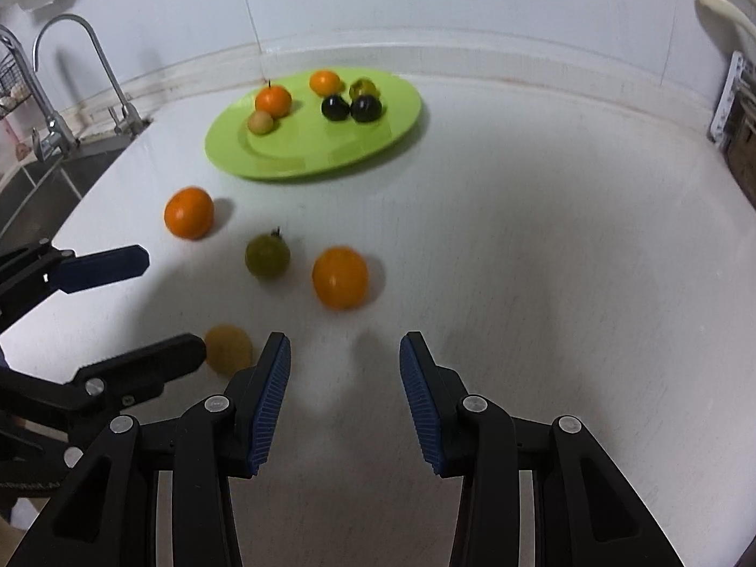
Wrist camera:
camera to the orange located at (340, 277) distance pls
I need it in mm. Its depth is about 169 millimeters.
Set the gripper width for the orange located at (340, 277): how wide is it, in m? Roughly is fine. 0.03 meters wide.
